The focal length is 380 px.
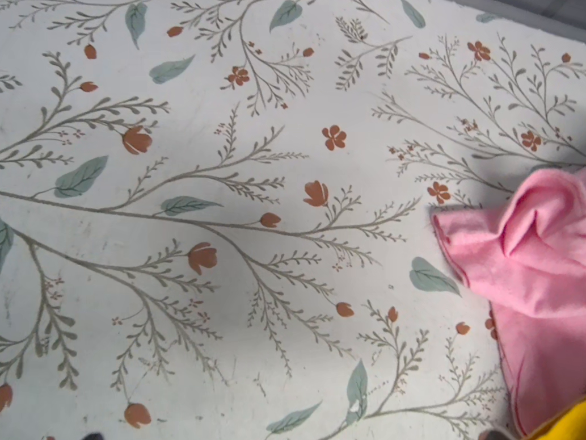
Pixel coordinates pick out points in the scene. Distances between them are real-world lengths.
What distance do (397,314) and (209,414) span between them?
10.9cm

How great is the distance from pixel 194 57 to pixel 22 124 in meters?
0.103

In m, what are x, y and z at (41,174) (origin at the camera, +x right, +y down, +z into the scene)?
(-0.131, -0.022, 0.200)

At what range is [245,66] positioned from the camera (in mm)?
249

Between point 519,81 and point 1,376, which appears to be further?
point 519,81

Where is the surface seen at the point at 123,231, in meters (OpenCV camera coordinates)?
(-0.088, 0.006, 0.197)

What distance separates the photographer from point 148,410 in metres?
0.171

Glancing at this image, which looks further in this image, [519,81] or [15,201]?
[519,81]

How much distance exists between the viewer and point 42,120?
21.0cm

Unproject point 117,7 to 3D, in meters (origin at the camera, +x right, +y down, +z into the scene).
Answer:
(-0.111, -0.125, 0.246)

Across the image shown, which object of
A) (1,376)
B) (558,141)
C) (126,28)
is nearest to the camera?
(1,376)

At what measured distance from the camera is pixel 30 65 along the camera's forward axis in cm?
22.0

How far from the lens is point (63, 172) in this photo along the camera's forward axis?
202 mm

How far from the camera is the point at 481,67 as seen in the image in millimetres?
290

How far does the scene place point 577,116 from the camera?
0.957 ft

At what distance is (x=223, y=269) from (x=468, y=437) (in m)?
0.150

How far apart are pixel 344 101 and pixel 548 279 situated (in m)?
0.156

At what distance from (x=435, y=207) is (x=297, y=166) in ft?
0.295

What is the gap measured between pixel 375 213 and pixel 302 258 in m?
0.053

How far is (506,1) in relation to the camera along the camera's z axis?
1.169ft

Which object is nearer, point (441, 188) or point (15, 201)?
point (15, 201)

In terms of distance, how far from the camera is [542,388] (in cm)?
20.0

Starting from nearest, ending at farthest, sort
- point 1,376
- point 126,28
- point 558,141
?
1. point 1,376
2. point 126,28
3. point 558,141
